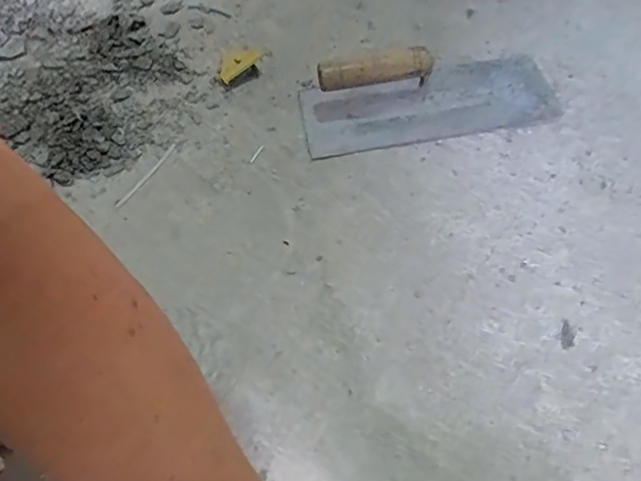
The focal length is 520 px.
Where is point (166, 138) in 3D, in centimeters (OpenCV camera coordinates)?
(-17.3, -11.5, 58.6)

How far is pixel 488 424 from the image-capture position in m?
0.420

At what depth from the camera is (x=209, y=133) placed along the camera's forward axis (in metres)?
0.594

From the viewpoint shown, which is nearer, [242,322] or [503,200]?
[242,322]

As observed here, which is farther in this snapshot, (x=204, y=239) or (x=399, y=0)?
(x=399, y=0)

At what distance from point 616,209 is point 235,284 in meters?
0.387

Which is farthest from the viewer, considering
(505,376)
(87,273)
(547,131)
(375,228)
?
(547,131)

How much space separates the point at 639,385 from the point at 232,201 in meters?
0.409

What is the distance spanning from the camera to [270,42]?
0.666 metres

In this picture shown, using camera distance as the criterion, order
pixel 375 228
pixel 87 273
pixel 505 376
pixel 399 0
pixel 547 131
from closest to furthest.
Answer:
pixel 87 273 < pixel 505 376 < pixel 375 228 < pixel 547 131 < pixel 399 0

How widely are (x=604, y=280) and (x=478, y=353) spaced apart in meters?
0.144

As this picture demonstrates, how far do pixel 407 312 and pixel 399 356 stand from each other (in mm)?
43

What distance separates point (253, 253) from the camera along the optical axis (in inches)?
20.08

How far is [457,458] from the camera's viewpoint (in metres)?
0.407

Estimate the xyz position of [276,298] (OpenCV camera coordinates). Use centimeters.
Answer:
(-4.1, 5.4, 48.7)

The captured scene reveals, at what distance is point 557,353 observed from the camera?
0.449m

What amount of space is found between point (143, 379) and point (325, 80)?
0.395m

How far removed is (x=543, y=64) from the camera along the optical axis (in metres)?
0.640

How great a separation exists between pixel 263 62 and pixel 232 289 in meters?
0.307

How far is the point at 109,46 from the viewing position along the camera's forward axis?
0.656 m

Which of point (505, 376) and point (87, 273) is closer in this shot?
point (87, 273)

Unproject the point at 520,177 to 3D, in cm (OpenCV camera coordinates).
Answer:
(21.0, -6.7, 54.6)

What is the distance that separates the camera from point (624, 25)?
61.0cm
